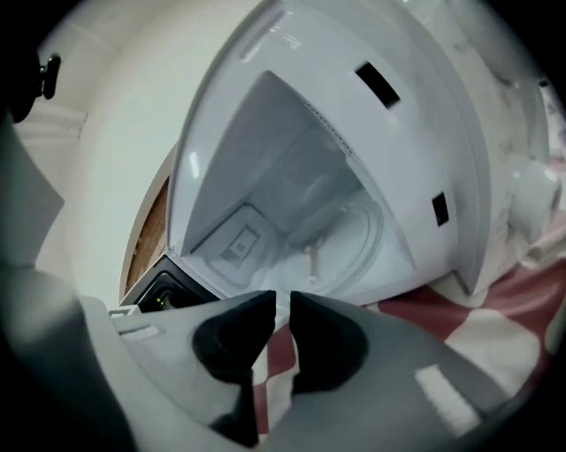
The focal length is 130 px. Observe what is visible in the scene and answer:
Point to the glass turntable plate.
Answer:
[343, 237]

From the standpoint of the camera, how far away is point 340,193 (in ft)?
1.017

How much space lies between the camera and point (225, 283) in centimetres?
25.2

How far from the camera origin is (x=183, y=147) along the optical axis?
0.084 metres

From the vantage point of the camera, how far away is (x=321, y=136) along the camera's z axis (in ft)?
0.825

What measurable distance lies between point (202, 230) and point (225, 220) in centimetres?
8.8

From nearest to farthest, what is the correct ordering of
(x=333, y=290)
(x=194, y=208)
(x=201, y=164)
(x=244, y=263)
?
1. (x=201, y=164)
2. (x=194, y=208)
3. (x=333, y=290)
4. (x=244, y=263)

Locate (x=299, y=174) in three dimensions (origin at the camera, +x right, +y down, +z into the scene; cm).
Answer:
(4.0, -12.7, 32.3)

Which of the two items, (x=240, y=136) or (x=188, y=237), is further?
(x=188, y=237)

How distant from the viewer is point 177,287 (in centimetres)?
19.2

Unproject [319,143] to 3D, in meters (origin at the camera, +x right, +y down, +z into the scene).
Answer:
(0.079, -0.179, 0.263)

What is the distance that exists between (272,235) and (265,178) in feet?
0.574

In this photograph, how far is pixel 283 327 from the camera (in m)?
0.214

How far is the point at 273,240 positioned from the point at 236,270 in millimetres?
152

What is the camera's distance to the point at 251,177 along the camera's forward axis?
322mm

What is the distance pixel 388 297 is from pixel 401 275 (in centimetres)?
4.0

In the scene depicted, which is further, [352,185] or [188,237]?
[352,185]

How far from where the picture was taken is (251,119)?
3.30 inches
